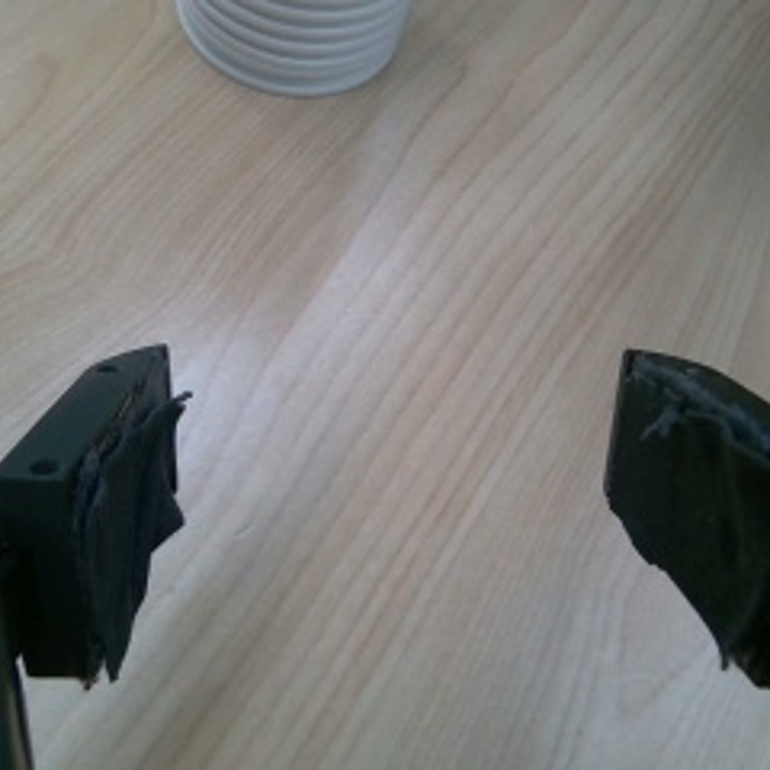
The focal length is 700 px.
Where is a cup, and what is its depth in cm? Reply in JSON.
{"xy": [293, 46], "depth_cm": 19.8}
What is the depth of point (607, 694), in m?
0.158
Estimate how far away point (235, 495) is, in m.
0.162
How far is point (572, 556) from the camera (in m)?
0.170
